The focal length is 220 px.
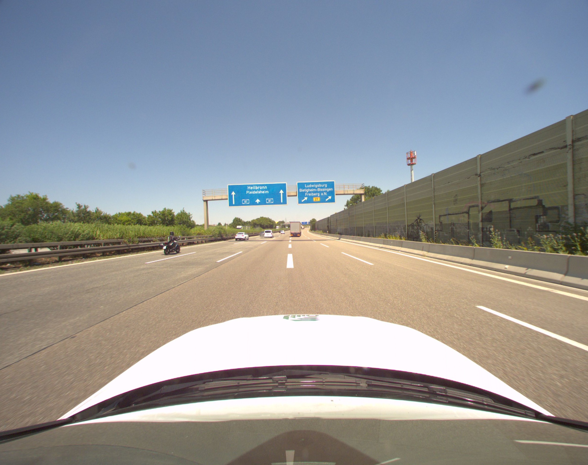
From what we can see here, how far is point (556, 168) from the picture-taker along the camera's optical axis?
8.19 metres

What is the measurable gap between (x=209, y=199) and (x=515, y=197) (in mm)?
34111

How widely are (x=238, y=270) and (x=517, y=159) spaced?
12.9 metres

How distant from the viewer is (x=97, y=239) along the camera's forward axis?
567 inches

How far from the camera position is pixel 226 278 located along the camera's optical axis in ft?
23.7

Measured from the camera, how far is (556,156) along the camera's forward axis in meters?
8.16

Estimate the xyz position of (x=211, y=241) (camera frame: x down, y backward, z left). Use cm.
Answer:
(156, -3219, 1266)

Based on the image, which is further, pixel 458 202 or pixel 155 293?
pixel 458 202

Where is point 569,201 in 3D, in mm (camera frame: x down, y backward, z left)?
(-1049, -7797, -9625)

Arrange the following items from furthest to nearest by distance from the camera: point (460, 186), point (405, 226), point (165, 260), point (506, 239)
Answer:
point (405, 226) > point (460, 186) > point (165, 260) > point (506, 239)

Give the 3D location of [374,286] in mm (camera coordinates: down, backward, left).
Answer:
(1502, -6104, -2110)

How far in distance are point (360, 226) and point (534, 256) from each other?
26.4 meters

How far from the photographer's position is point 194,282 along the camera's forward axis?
6.77 m

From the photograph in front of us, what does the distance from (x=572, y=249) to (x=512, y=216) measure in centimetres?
275

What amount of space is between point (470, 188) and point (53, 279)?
62.6 ft

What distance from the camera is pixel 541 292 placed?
532cm

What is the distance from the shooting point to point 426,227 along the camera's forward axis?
646 inches

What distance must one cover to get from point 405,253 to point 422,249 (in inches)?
44.7

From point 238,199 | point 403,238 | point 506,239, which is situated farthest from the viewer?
point 238,199

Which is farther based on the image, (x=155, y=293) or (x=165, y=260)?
(x=165, y=260)

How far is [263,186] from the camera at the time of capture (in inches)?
1348

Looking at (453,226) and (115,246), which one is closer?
(453,226)

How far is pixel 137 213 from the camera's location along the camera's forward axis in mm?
47563
